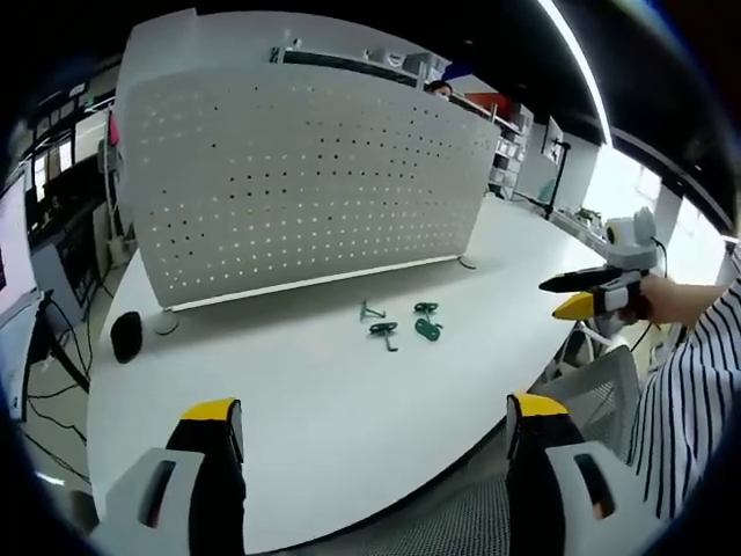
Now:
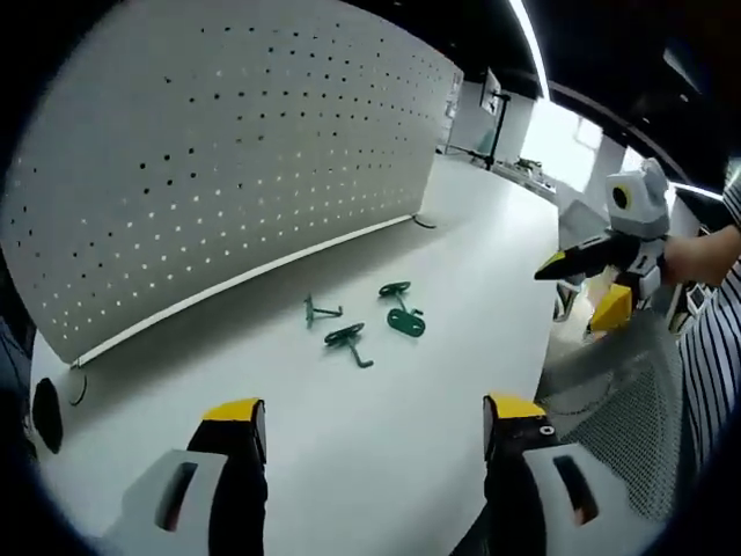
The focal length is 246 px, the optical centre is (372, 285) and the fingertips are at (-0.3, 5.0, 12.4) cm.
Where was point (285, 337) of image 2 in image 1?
[342, 323]
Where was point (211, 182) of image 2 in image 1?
[296, 198]
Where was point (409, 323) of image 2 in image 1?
[429, 330]
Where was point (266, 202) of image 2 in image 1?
[335, 219]
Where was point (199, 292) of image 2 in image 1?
[280, 283]
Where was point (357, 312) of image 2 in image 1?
[395, 317]
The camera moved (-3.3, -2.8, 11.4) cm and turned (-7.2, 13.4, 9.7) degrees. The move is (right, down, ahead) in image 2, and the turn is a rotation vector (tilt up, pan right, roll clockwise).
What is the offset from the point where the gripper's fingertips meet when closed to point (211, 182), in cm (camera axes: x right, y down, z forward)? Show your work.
Match in image 1: (296, 198)
Lens distortion: too large to triangulate
Depth: about 19.5 cm
Right of the camera: about -16.5 cm
Down from the camera: about -10.5 cm
From the fingertips = (right, down, depth) - fingertips = (-16.5, -10.5, 19.5) - (-0.3, 5.0, 12.4) = (-16.2, -15.5, 7.1) cm
If I closed now, would that point be between the fingertips? no
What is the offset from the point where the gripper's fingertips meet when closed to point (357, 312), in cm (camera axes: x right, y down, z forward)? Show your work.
Match in image 1: (395, 317)
Lens distortion: small
With the camera's turn undone = (395, 317) rotated by (7.2, -13.4, -9.7) degrees = (340, 287)
Shift in y = 287 - 312 = -25 px
Pixels from centre = 287 - 285 = 2 px
Depth = (focal length * move down - pixels from centre * move ahead) / shift = (246 * (-2.8) - 2 * 11.4) / (-25) = (-688.8 - 22.8) / (-25) = -711.6 / (-25) = 28.5 cm
Right of the camera = (x - centre x) * depth / focal length = (357 - 372) * 28.5 / 246 = -1.7 cm
Down from the camera = (y - centre y) * depth / focal length = (312 - 285) * 28.5 / 246 = 3.1 cm
From the fingertips = (right, down, depth) - fingertips = (-1.7, 3.1, 28.5) - (-0.3, 5.0, 12.4) = (-1.4, -1.9, 16.1) cm
If I closed now, would that point be between the fingertips? no
